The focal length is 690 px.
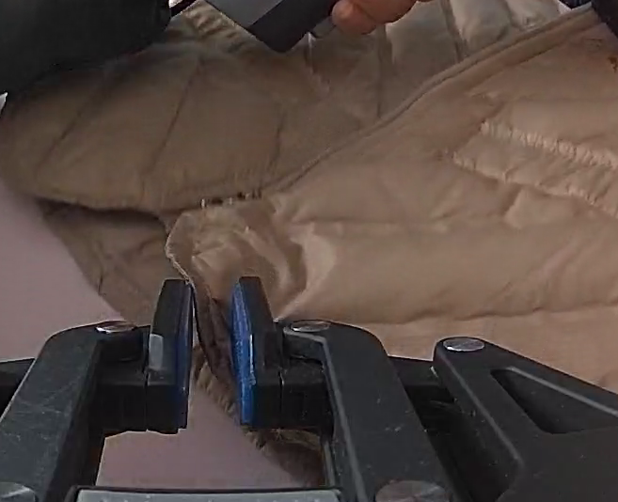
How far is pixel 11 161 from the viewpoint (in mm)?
272

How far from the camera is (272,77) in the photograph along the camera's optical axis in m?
0.305

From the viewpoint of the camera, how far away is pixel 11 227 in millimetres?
251

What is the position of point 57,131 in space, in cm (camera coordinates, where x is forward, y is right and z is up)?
(28.1, -10.6, 4.9)

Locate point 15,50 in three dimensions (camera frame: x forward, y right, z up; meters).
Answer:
(0.273, -0.125, 0.084)

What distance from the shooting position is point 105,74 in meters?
0.308

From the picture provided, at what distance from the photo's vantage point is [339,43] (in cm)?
33.5

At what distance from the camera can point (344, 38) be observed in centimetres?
33.9

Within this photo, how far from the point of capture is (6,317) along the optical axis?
21.7 centimetres

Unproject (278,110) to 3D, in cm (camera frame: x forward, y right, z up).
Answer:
(28.8, -1.2, 5.8)

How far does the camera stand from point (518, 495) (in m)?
0.060

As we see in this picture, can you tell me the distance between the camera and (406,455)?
2.73 inches
